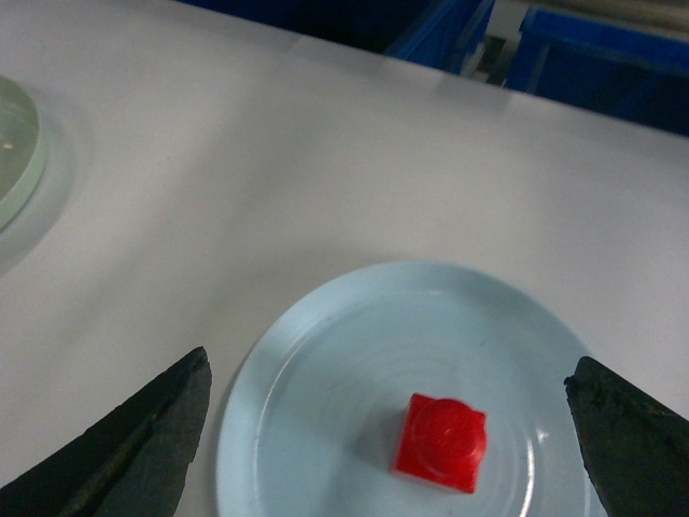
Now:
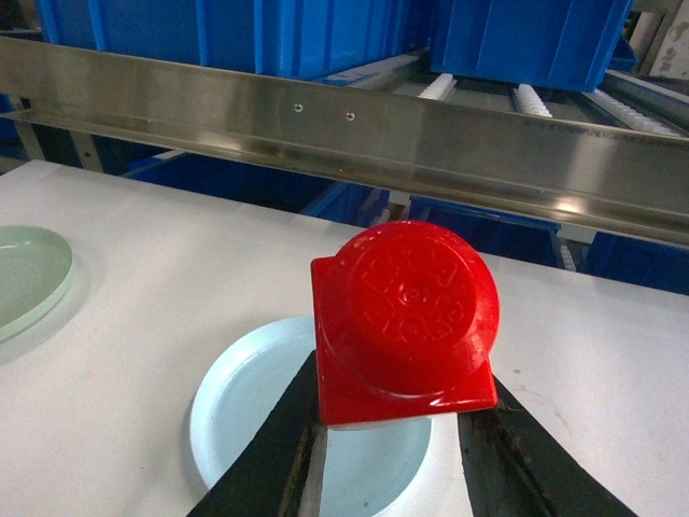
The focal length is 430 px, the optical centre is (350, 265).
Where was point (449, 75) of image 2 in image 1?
out of view
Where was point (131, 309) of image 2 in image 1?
[134, 220]
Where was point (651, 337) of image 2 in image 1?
out of view
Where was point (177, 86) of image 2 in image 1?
out of view
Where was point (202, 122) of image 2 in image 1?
out of view
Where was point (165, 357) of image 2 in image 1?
[184, 310]
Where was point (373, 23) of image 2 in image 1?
out of view
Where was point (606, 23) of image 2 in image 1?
out of view
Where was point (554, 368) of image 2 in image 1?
out of view
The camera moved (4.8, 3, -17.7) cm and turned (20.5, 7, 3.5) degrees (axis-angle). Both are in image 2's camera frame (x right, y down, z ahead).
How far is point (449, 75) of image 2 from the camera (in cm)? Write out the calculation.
Same point in image 1: out of view, so can't triangulate
Estimated depth ≈ 82.8 cm
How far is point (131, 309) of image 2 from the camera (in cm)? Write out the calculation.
Same point in image 1: (134, 220)
Lens distortion: small
Without the rotation = (134, 220) rotated by (-20.5, -7, -3.5) degrees = (56, 396)
Parallax in y = 396 - 309 = 87 px
Pixels from centre = 396 - 265 = 131 px
Depth = (focal length * move down - pixels from centre * move ahead) / parallax = (430 * 3 - 131 * (-17.7)) / 87 = (1290 - (-2318.7)) / 87 = 3608.7 / 87 = 41.5 cm
